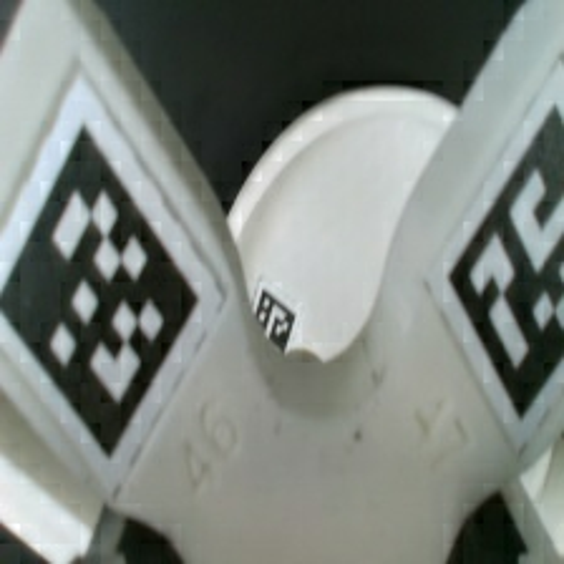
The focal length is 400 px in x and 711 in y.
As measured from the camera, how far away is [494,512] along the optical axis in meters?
0.070

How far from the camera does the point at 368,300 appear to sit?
0.217 metres

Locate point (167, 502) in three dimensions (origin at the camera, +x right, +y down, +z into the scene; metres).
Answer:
(-0.019, 0.021, 0.065)

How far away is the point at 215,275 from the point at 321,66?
15.9 cm

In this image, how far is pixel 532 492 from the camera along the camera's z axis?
0.751 ft

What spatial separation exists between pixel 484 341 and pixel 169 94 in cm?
17.4

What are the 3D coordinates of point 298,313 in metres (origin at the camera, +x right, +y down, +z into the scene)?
(0.007, 0.011, 0.216)

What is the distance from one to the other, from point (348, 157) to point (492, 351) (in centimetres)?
14.9

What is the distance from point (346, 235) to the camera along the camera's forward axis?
210 mm

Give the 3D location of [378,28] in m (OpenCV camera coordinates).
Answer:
(0.047, -0.070, 0.200)

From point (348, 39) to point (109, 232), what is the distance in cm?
16.8

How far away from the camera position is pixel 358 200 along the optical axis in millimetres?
208

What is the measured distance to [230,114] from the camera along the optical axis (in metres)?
0.202

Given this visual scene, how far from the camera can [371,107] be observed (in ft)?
0.619

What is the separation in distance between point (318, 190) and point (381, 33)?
5.4 centimetres

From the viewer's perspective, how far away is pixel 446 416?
6.4 cm

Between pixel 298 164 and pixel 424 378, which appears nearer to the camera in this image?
pixel 424 378

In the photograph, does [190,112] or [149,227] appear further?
[190,112]

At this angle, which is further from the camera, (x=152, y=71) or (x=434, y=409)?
(x=152, y=71)

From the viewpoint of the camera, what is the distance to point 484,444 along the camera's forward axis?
65 mm
